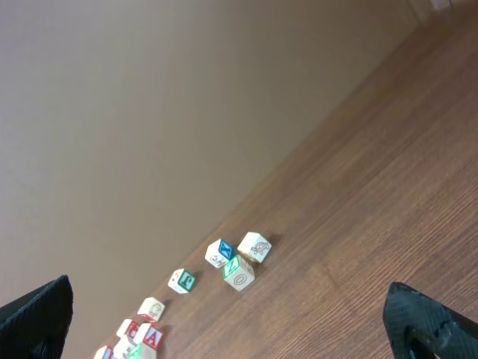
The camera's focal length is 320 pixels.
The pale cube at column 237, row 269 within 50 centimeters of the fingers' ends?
Yep

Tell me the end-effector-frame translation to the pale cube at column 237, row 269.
1.0 centimeters to the right; 21.7 centimeters down; 26.8 centimeters forward

